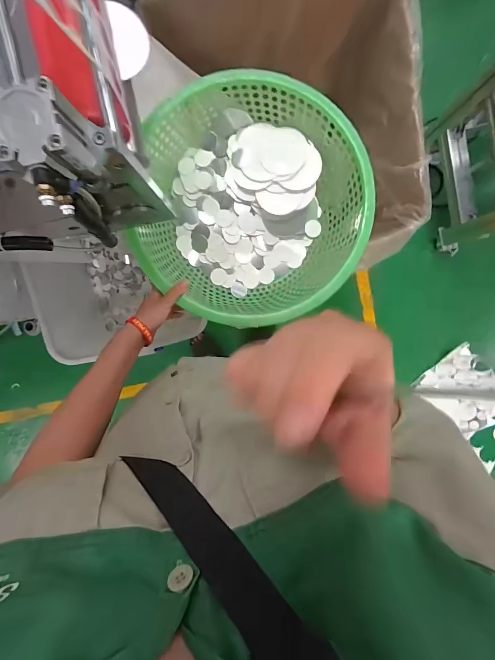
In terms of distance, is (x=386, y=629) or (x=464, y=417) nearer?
(x=386, y=629)

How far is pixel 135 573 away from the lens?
0.19 metres

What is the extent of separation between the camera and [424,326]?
154.6 cm

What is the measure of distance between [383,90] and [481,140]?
2.978 ft

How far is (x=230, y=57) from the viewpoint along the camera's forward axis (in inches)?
31.83

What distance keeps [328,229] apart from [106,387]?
512 mm

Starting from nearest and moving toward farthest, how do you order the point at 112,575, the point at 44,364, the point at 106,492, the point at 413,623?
the point at 413,623, the point at 112,575, the point at 106,492, the point at 44,364

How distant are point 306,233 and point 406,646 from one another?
638 millimetres

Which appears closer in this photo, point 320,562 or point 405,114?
point 320,562

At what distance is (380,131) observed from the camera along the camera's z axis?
29.75 inches

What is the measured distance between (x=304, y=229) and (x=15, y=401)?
1.56 metres

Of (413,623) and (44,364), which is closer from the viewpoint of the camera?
(413,623)

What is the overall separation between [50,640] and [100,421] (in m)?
0.33

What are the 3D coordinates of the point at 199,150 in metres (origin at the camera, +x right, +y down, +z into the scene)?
(-0.096, -0.359, 0.651)

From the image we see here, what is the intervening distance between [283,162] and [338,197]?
0.13 m

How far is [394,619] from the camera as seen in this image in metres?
0.16

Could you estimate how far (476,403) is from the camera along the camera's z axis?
1.38 meters

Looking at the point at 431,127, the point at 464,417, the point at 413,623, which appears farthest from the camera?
the point at 464,417

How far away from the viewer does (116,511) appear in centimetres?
22.3

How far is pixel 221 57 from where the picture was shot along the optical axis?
2.626ft

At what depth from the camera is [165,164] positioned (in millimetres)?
639

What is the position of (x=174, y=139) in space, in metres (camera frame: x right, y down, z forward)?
(-0.139, -0.363, 0.618)

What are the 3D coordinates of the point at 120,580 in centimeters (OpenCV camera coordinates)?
(-7.2, 14.2, 18.4)
